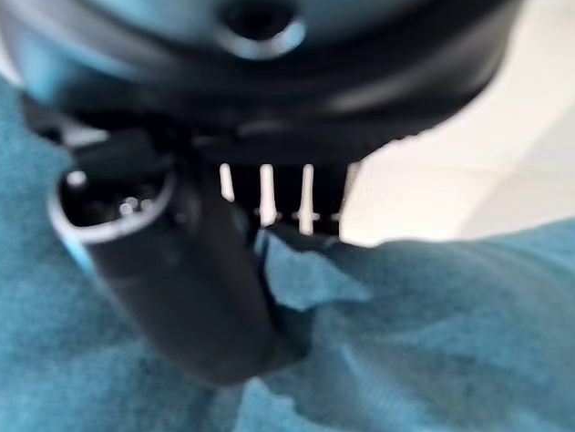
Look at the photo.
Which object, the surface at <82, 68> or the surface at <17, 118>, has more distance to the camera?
the surface at <17, 118>
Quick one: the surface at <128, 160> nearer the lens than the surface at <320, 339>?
yes
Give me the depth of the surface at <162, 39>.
Looks like 1.7 in.
